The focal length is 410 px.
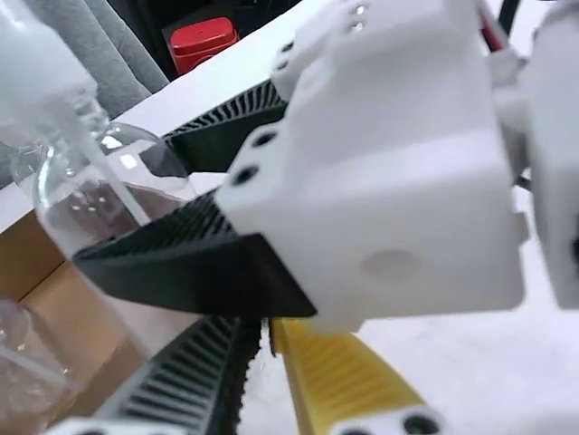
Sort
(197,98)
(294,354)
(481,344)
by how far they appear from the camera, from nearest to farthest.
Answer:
(294,354)
(481,344)
(197,98)

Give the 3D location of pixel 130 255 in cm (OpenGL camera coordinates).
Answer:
(-3.5, -0.8, -9.0)

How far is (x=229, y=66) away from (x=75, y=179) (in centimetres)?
47.4

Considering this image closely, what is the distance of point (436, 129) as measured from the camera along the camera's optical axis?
2.42 inches

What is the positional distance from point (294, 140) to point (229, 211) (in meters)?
0.016

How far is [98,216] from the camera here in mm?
116

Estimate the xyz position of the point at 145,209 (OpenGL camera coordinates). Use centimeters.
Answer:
(-4.4, 0.3, -12.2)

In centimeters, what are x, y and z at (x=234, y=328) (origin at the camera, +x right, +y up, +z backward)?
(-1.4, -2.8, -10.5)

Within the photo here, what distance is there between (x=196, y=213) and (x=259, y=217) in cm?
2.4

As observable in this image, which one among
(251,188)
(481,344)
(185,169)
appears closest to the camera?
(251,188)

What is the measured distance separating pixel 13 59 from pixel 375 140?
0.089m

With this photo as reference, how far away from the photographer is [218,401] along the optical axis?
0.084 m

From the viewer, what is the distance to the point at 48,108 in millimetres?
103

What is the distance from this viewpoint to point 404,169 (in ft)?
0.199

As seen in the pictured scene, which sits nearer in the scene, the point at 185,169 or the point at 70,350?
the point at 185,169

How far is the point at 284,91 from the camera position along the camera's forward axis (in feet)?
0.362

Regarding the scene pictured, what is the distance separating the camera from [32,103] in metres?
0.100

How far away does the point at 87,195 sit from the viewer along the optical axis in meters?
0.114

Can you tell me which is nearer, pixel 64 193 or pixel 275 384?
pixel 64 193

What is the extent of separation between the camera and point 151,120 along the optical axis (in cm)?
48.8

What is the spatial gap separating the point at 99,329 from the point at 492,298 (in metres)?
0.266

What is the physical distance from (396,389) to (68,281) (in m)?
0.298

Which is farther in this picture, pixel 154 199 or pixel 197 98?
pixel 197 98
